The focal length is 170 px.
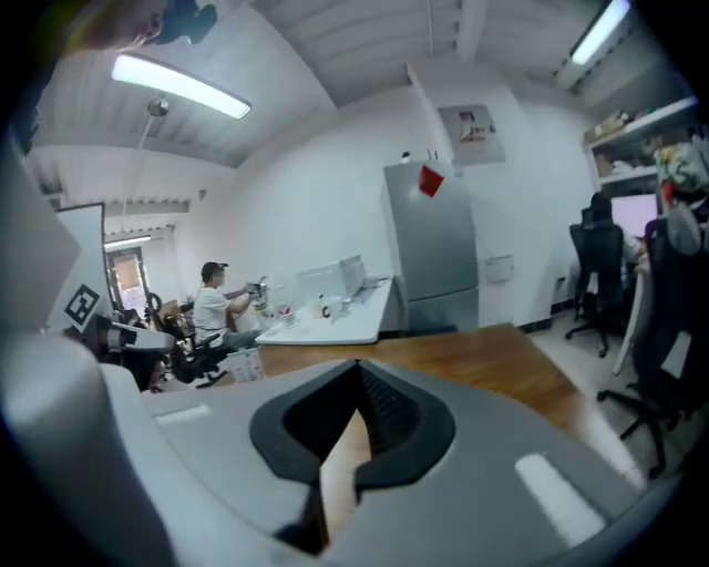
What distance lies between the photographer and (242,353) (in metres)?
0.375

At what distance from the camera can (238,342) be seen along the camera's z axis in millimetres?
1478
